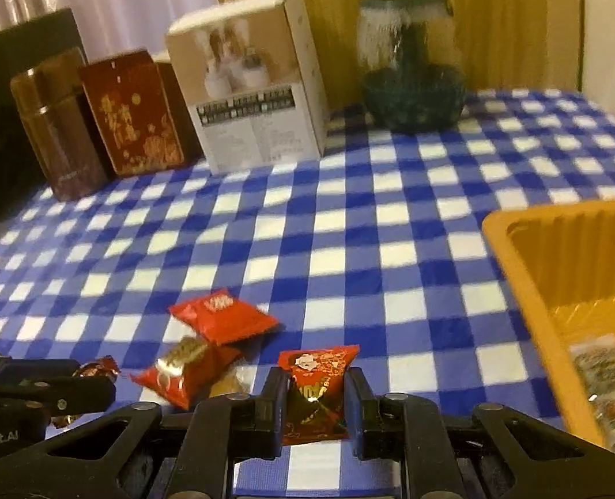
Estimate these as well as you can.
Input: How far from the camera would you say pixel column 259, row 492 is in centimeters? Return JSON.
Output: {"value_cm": 19.9}
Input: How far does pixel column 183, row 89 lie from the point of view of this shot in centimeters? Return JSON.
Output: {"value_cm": 44.0}
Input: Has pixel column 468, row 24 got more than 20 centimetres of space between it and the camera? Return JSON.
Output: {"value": true}
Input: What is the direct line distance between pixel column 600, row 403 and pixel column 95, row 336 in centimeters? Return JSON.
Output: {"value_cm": 35.5}
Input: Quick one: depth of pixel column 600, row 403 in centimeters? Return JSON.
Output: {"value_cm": 17.0}
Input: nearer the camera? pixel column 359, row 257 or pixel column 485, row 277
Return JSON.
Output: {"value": "pixel column 485, row 277"}
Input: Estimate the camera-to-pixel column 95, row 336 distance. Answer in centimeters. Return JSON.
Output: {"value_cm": 31.9}
